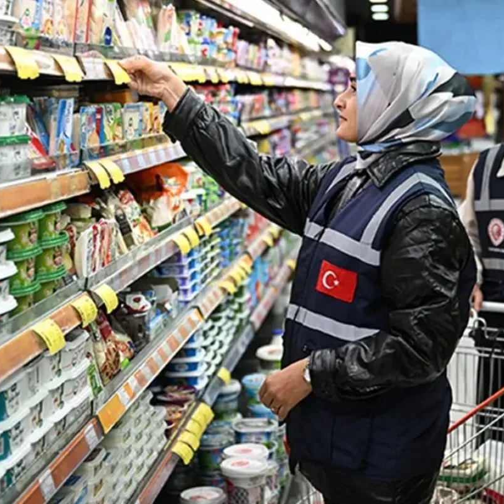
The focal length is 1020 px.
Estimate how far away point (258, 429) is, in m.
4.301
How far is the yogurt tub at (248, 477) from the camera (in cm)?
380.9
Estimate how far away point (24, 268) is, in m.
2.180
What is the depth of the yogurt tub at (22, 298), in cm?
220.3
